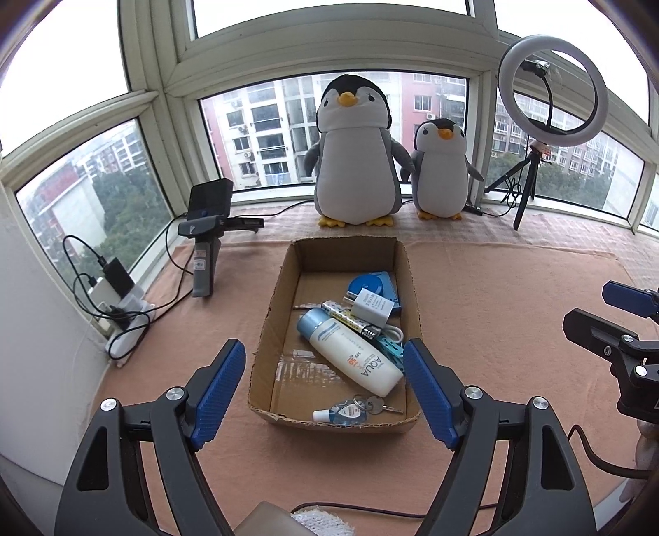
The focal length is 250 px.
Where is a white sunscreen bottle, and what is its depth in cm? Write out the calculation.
Position in the image: (350, 350)
Endpoints: (335, 367), (360, 336)
Size in pixels = √((360 - 335)² + (367 - 336)²) = 40 px
Real size ≈ 4.5 cm
Distance from the camera = focal length × real size / size in pixels = 250 × 4.5 / 40 = 28.1 cm
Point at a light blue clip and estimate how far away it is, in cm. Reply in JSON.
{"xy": [391, 348], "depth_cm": 27.8}
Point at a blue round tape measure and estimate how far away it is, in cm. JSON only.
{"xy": [373, 284], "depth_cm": 35.4}
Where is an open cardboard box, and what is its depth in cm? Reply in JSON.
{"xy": [264, 330], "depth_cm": 27.6}
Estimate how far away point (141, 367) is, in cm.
31.1
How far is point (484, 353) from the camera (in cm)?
27.7
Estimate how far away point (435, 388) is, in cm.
7.6
